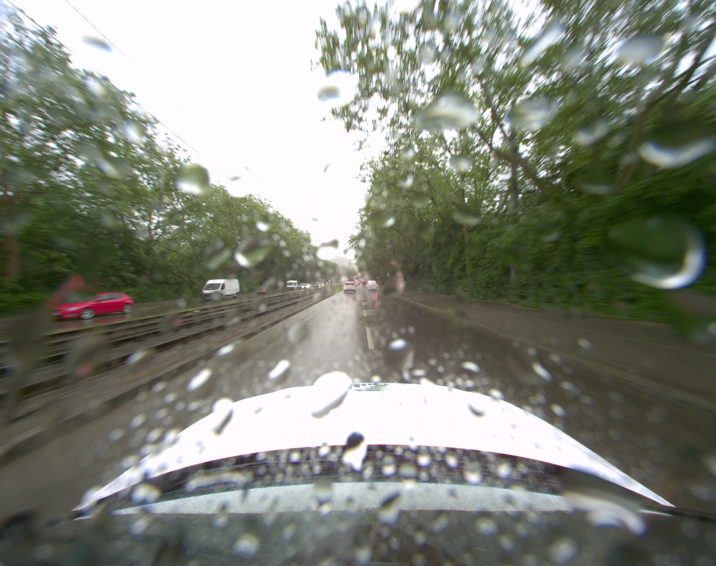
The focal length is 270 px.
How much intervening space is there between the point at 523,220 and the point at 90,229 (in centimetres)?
3313

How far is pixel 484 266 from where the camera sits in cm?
1717

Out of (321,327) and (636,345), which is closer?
(636,345)

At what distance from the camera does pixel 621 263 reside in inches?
362

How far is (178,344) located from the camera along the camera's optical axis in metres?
6.65

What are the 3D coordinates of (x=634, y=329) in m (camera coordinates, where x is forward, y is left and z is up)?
(6.72, -6.81, -1.19)

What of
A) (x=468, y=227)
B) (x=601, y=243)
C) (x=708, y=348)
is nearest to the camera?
(x=708, y=348)

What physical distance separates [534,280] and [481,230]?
9645mm

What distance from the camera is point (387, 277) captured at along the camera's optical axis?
74.1 m

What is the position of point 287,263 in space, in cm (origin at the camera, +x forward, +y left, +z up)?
(7627, 2154, 500)

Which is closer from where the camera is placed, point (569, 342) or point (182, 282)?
point (569, 342)

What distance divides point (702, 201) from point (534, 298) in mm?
6513

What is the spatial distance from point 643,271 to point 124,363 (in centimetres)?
1297

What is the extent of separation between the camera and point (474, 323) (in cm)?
893

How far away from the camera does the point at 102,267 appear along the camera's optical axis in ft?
74.2

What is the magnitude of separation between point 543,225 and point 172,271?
119 feet

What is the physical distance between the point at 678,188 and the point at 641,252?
7.40ft

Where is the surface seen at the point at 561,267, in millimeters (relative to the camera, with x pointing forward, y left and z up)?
(11067, -8202, 566)

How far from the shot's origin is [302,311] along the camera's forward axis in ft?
48.0

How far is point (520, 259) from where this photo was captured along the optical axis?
49.0 ft

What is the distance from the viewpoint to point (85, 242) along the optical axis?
2580 centimetres

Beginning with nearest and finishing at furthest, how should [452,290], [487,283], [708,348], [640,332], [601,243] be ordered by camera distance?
[708,348] < [640,332] < [601,243] < [487,283] < [452,290]

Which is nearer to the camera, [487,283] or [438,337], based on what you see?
[438,337]
